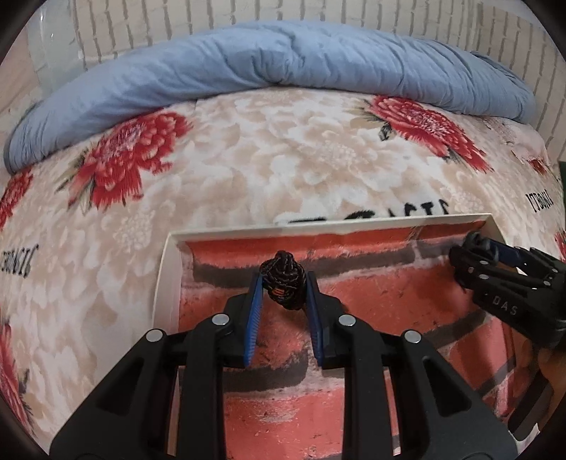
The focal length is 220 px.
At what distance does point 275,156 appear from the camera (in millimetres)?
248

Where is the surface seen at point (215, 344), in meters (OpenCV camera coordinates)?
(-0.022, 0.039, 0.063)

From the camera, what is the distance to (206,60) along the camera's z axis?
311 millimetres

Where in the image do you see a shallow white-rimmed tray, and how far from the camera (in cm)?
[166, 268], 13.5 cm

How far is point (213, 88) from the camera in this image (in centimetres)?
35.7

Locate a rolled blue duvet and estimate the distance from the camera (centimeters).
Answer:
(283, 59), 33.2 centimeters

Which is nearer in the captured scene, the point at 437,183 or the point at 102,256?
the point at 102,256

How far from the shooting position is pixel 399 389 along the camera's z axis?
1.91 inches

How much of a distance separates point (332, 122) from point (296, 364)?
0.314m

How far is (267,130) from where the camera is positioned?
285mm

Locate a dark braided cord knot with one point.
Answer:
(282, 279)

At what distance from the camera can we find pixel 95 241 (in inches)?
6.96

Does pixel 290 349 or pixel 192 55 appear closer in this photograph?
pixel 290 349

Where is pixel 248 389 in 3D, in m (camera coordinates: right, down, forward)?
(-0.022, 0.108, 0.113)

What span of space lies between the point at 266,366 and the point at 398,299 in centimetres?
11.2

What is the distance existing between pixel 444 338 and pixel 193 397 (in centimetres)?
18.7

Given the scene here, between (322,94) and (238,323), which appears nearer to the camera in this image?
(238,323)

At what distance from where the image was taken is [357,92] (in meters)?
0.399

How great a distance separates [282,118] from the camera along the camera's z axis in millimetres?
307

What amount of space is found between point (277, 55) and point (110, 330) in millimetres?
479
